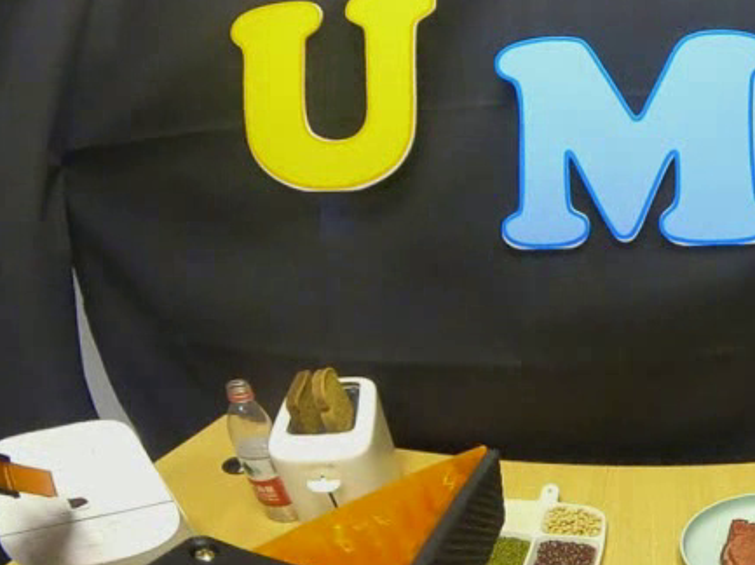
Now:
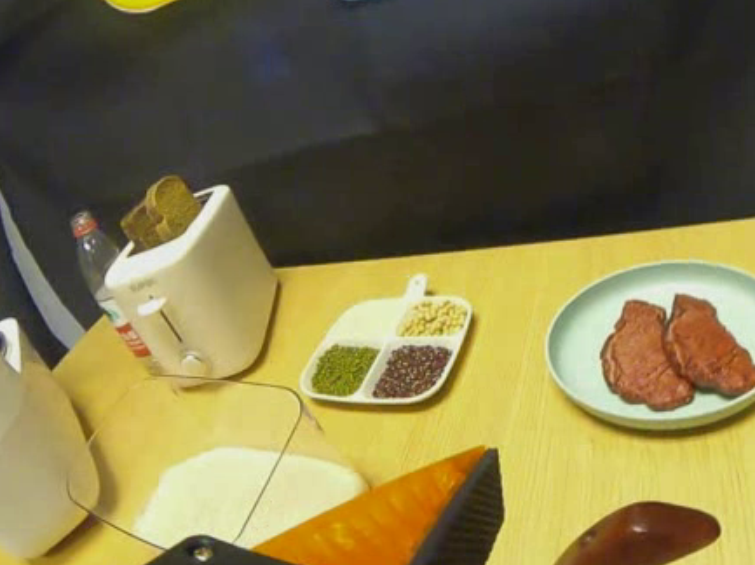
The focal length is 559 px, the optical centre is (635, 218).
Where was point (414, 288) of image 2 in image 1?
[547, 494]
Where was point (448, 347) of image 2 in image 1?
[592, 545]
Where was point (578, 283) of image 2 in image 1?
[693, 507]
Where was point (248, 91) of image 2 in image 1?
[402, 298]
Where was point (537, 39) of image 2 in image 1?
[677, 309]
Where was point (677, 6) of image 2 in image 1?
out of view
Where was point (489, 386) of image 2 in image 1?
out of view
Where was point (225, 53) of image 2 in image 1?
[384, 258]
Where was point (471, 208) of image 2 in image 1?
[591, 431]
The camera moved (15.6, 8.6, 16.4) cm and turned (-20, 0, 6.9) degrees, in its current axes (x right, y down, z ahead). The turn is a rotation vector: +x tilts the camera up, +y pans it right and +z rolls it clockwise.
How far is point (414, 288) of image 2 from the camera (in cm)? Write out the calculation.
Same point in image 1: (547, 494)
Lens distortion: too large to triangulate
Depth ≈ 56.3 cm
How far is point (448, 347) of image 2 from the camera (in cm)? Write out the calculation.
Same point in image 1: (592, 545)
Lens distortion: too large to triangulate
Depth ≈ 47.1 cm
